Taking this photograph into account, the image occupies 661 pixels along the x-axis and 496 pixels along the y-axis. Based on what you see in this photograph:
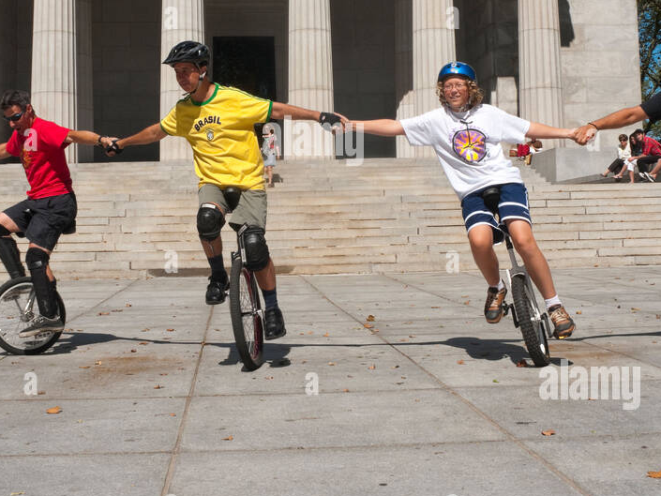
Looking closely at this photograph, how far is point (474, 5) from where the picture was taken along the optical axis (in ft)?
106

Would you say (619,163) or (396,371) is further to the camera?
(619,163)

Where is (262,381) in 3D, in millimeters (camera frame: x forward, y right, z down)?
(6017, -456, 891)

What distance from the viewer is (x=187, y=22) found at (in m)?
25.3

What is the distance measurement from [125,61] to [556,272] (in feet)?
74.9

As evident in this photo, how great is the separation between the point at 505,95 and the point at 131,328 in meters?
23.9

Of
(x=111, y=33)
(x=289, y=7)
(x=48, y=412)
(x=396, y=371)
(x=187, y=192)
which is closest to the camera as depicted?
(x=48, y=412)

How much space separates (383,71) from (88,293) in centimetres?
2357

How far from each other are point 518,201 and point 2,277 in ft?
41.6

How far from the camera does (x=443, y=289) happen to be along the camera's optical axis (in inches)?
507

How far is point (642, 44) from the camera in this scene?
46773 mm

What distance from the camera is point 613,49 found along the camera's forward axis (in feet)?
99.9

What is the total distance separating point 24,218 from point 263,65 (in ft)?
91.6

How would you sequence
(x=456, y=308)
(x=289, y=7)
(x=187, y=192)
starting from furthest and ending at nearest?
(x=289, y=7) > (x=187, y=192) > (x=456, y=308)

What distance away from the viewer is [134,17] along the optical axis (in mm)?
33796

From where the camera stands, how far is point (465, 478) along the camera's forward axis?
12.1ft

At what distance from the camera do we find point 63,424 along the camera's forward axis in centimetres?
479

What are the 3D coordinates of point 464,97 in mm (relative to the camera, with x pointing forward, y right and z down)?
(6535, 998, -1125)

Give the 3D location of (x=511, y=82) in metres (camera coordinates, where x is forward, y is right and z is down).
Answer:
(30.61, 6.31, -5.79)

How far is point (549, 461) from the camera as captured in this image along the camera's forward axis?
392cm

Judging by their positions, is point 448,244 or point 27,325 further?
point 448,244

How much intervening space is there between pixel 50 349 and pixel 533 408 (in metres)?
4.31
